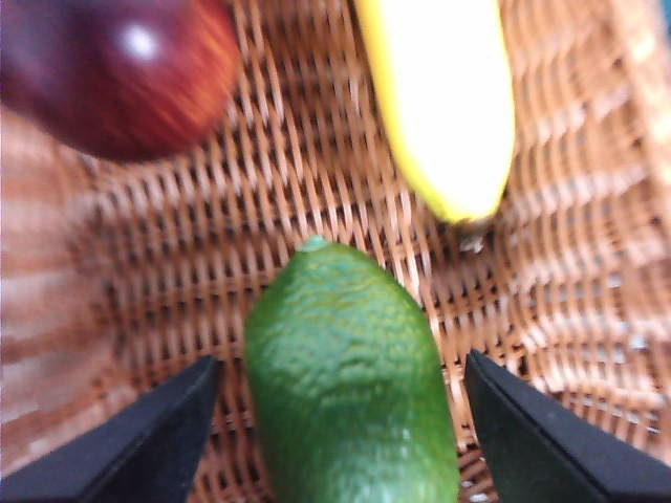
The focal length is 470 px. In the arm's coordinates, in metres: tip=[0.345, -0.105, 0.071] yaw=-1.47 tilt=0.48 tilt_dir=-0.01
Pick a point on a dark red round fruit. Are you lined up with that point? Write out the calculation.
Dark red round fruit: pixel (116, 73)
Where the gripper would land: (347, 366)
Error right in the picture ≈ -0.053 m
Error up in the picture ≈ 0.068 m
Picture right, in the arm's axes = (cos(yaw), sin(yaw)) = (cos(-1.47), sin(-1.47)) = (0.101, -0.995)
Picture up, in the arm's axes = (-sin(yaw), cos(yaw)) = (0.995, 0.101)
Move = error right × picture right + error up × picture up = -0.053 × (0.101, -0.995) + 0.068 × (0.995, 0.101) = (0.062, 0.060) m
Goal = tip + move = (0.345, -0.105) + (0.062, 0.060) = (0.407, -0.045) m
Distance to move = √(0.062² + 0.060²) = 0.086 m
Lined up (within 0.02 m)? 0.086 ≥ 0.02, so no
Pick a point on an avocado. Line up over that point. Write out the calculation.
Avocado: pixel (346, 389)
Where the gripper would land: (347, 366)
Error right in the picture ≈ -0.001 m
Error up in the picture ≈ -0.003 m
Picture right, in the arm's axes = (cos(yaw), sin(yaw)) = (cos(-1.47), sin(-1.47)) = (0.101, -0.995)
Picture up, in the arm's axes = (-sin(yaw), cos(yaw)) = (0.995, 0.101)
Move = error right × picture right + error up × picture up = -0.001 × (0.101, -0.995) + (-0.003) × (0.995, 0.101) = (-0.003, 0.001) m
Goal = tip + move = (0.345, -0.105) + (-0.003, 0.001) = (0.342, -0.104) m
Distance to move = √((-0.003)² + 0.001²) = 0.003 m
Lined up already (within 0.02 m)? 0.003 < 0.02, so yes
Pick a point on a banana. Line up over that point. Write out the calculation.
Banana: pixel (440, 94)
Where the gripper would land: (347, 366)
Error right in the picture ≈ 0.026 m
Error up in the picture ≈ 0.073 m
Picture right, in the arm's axes = (cos(yaw), sin(yaw)) = (cos(-1.47), sin(-1.47)) = (0.101, -0.995)
Picture up, in the arm's axes = (-sin(yaw), cos(yaw)) = (0.995, 0.101)
Move = error right × picture right + error up × picture up = 0.026 × (0.101, -0.995) + 0.073 × (0.995, 0.101) = (0.075, -0.018) m
Goal = tip + move = (0.345, -0.105) + (0.075, -0.018) = (0.420, -0.123) m
Distance to move = √(0.075² + (-0.018)²) = 0.077 m
Lined up already (within 0.02 m)? 0.077 ≥ 0.02, so no
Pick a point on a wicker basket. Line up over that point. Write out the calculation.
Wicker basket: pixel (587, 263)
Where the gripper would land: (347, 366)
Error right in the picture ≈ 0.069 m
Error up in the picture ≈ 0.027 m
Picture right, in the arm's axes = (cos(yaw), sin(yaw)) = (cos(-1.47), sin(-1.47)) = (0.101, -0.995)
Picture up, in the arm's axes = (-sin(yaw), cos(yaw)) = (0.995, 0.101)
Move = error right × picture right + error up × picture up = 0.069 × (0.101, -0.995) + 0.027 × (0.995, 0.101) = (0.034, -0.066) m
Goal = tip + move = (0.345, -0.105) + (0.034, -0.066) = (0.379, -0.171) m
Distance to move = √(0.034² + (-0.066)²) = 0.074 m
Lined up already (within 0.02 m)? 0.074 ≥ 0.02, so no
